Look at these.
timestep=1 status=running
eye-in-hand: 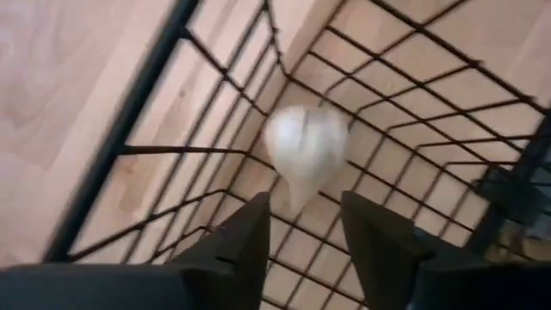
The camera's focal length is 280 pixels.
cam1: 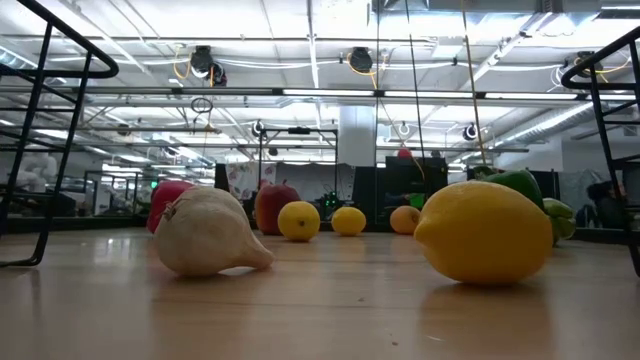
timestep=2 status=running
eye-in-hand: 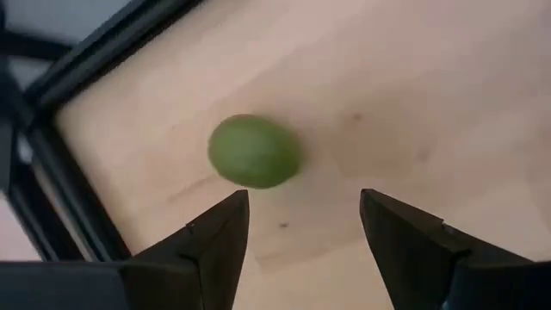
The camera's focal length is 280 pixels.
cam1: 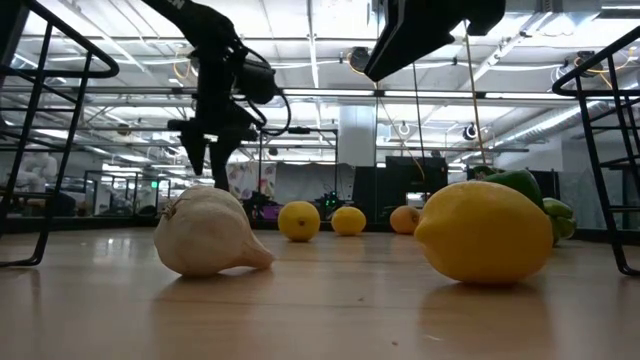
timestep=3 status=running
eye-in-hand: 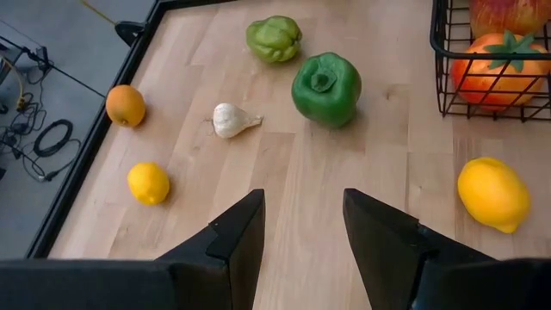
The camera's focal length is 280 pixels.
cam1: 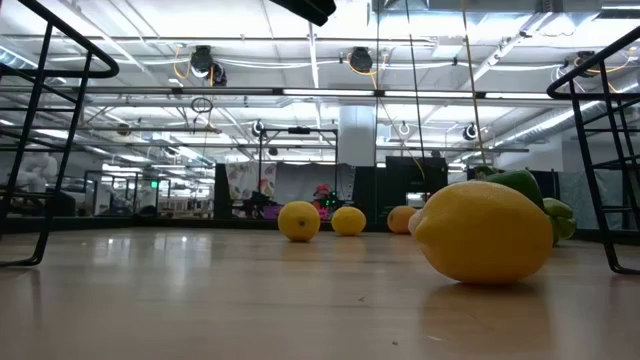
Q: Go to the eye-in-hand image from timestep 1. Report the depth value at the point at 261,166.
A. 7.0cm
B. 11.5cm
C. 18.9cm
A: C.
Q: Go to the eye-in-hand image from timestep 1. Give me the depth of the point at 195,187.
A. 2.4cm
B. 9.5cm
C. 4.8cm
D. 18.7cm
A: D.
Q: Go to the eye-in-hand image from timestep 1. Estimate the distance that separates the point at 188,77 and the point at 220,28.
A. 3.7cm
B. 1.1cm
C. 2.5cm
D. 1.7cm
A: A.
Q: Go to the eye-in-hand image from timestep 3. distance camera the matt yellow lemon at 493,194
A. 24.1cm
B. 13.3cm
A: A.
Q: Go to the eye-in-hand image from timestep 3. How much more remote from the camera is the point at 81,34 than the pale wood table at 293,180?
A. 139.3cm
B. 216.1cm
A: B.
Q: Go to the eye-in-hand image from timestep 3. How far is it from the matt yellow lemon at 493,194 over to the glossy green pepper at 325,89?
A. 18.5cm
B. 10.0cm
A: A.
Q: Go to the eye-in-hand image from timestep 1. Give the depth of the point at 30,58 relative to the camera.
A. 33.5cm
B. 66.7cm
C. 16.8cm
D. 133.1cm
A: C.
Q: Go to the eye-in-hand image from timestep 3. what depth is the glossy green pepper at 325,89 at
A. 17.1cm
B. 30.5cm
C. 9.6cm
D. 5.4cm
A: B.
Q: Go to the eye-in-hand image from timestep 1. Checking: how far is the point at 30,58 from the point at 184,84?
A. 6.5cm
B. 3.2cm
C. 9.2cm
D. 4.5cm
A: C.
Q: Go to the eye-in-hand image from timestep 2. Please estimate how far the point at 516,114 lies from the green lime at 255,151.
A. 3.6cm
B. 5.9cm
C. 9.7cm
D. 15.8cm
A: D.
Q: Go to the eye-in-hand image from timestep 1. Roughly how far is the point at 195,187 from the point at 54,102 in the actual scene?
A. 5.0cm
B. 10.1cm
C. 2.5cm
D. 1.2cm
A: B.
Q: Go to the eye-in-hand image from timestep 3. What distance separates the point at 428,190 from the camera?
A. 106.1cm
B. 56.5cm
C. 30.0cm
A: C.
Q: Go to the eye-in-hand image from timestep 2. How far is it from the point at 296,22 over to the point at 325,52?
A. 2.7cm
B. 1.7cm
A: A.
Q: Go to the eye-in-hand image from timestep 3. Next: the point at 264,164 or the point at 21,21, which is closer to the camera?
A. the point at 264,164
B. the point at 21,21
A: A.
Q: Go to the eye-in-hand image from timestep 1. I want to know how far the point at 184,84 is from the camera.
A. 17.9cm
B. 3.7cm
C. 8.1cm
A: A.
